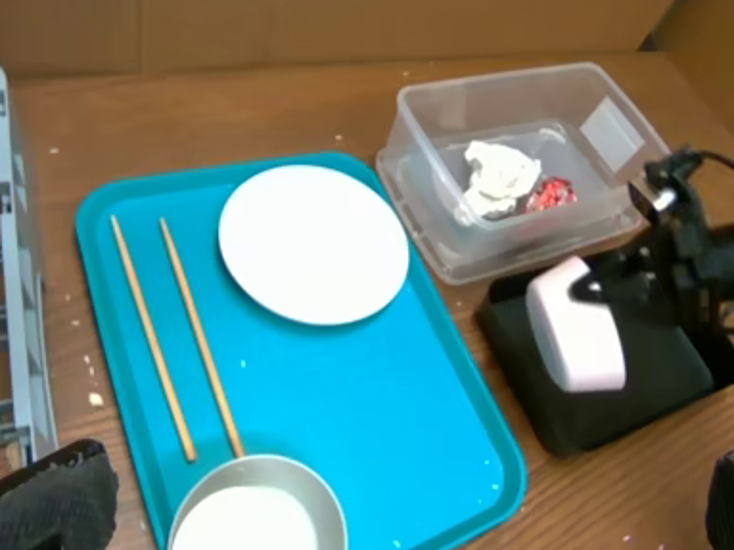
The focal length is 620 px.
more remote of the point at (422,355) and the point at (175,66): The point at (175,66)
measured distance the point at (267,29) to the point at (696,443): 651 mm
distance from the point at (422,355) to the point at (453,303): 73 mm
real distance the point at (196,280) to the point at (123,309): 66 mm
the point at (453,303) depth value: 642 mm
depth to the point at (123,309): 546 mm
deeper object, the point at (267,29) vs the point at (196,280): The point at (267,29)
